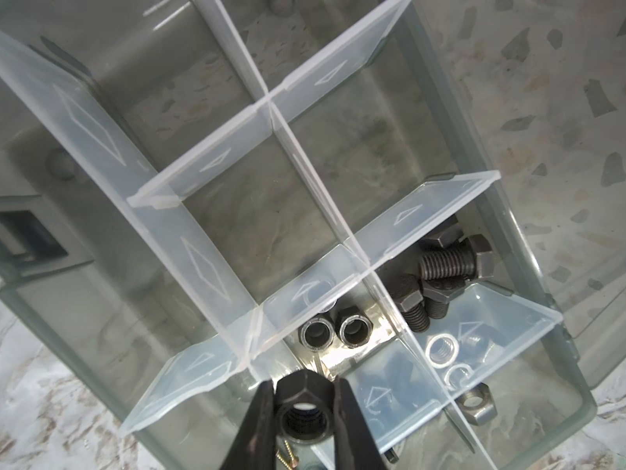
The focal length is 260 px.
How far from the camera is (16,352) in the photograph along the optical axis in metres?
0.15

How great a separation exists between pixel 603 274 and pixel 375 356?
0.18 metres

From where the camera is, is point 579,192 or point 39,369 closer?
point 39,369

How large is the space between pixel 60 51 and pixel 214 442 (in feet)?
0.75

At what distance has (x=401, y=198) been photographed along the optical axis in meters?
0.17

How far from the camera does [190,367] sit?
13.0 cm

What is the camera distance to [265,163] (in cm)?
15.4

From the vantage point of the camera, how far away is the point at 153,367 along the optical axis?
160 millimetres

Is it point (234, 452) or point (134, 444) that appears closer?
point (234, 452)

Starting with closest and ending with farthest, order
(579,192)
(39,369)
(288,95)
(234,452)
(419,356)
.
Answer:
(234,452) → (288,95) → (419,356) → (39,369) → (579,192)

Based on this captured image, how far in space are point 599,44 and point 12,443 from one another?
0.43 m

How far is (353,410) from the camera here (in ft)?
0.24

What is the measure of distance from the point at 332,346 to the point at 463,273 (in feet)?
0.29

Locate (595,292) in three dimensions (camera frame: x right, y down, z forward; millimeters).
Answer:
(206, 39, 195)

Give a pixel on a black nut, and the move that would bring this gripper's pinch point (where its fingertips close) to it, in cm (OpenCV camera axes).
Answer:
(304, 413), offset (0.0, 0.0, -0.7)

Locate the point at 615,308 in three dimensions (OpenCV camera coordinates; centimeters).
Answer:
(21.6, 4.9, 19.1)

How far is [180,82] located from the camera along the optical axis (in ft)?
0.47

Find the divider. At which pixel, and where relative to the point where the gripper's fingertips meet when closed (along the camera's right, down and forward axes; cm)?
[197,366], offset (-5.4, 0.6, 3.5)

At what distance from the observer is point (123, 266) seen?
150 millimetres
